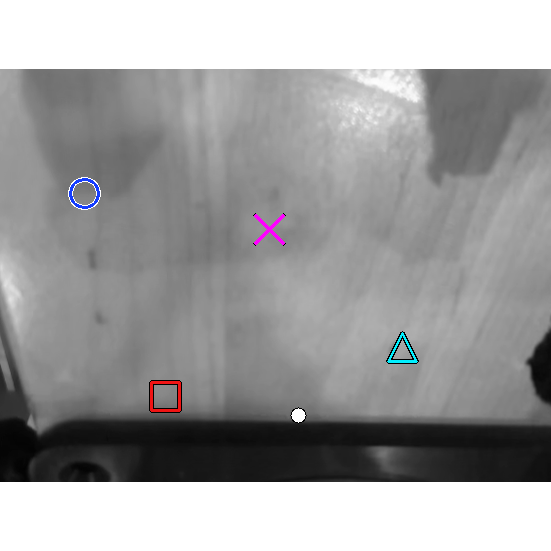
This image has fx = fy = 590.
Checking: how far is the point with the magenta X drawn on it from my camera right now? I'd estimate 0.105 m.
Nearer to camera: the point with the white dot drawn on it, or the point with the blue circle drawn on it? It's the point with the blue circle drawn on it.
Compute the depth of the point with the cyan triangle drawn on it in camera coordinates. 0.126 m from the camera.
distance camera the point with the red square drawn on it Somewhere near 0.132 m.
